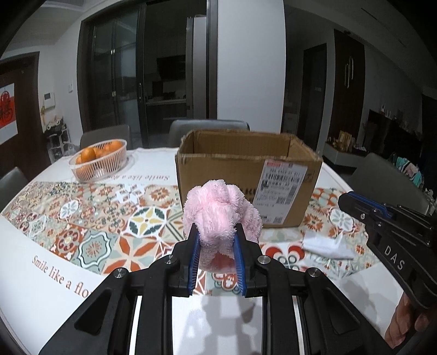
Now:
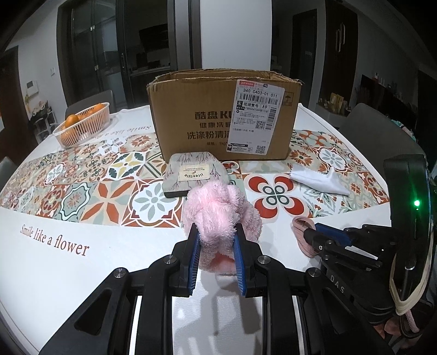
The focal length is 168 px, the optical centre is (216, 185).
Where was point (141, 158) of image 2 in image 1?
[162, 216]
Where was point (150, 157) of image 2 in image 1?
[172, 217]
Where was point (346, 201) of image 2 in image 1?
[350, 264]
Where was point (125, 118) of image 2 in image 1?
[142, 160]
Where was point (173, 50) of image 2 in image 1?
[189, 85]
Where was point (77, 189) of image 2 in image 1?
[97, 238]
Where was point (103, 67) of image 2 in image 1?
[119, 92]
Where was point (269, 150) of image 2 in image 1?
[285, 220]
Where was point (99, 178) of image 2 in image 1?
[119, 230]
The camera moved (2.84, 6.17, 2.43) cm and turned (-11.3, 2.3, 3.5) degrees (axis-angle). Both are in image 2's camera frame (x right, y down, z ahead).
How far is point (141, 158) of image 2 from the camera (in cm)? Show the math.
Match in image 1: (162, 216)
Lens distortion: too large to triangulate
Depth by eye ≈ 32.2 cm
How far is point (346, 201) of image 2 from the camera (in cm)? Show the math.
Match in image 1: (350, 264)
Lens distortion: too large to triangulate
Depth by eye ≈ 22.7 cm
